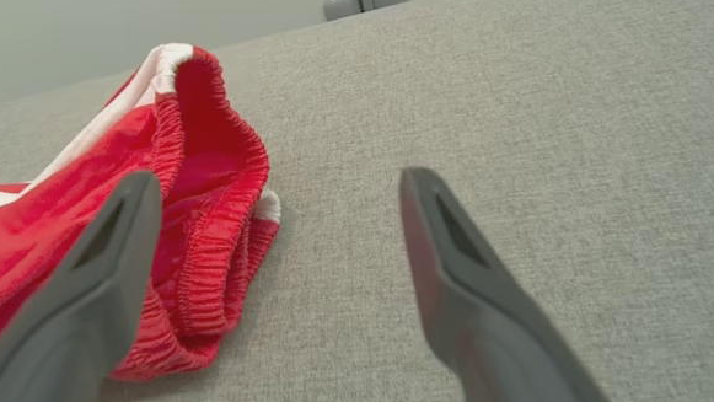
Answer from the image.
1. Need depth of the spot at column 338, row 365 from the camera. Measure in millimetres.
~217 millimetres
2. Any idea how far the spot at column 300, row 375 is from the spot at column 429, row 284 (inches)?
~5.3 inches
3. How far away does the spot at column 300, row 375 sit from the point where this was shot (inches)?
~8.6 inches
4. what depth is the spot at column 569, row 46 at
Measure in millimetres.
~326 millimetres
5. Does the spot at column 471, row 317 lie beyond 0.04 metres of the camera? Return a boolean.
true
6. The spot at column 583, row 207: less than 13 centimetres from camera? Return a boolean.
false
